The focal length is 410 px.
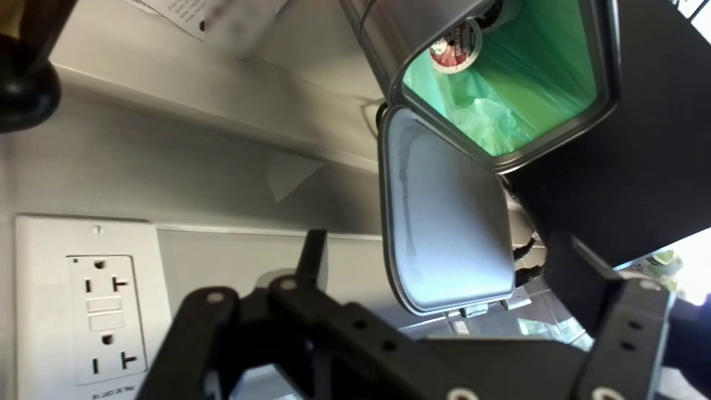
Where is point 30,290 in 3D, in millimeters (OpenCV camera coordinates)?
(-155, 42, 192)

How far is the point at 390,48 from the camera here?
0.689 feet

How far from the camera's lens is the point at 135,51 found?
0.31m

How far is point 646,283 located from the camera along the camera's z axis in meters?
0.12

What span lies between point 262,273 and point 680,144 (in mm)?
415

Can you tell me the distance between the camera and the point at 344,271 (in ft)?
1.28

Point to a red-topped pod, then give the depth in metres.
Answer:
[456, 48], 0.354 metres

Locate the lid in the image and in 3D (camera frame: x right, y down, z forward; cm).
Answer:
(450,223), at (5.7, 1.3, 25.5)

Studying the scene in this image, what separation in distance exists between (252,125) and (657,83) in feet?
1.33

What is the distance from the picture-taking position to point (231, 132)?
35.7 cm

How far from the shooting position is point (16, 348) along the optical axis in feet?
0.60

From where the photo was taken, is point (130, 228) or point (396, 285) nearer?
point (396, 285)

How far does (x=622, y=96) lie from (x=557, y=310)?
676mm

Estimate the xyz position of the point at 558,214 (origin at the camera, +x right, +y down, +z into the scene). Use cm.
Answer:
(22.6, 1.4, 46.1)

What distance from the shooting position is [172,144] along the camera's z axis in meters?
0.30

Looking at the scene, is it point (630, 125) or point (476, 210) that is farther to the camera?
point (630, 125)

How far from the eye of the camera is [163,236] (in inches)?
10.44

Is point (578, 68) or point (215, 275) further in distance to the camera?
point (578, 68)
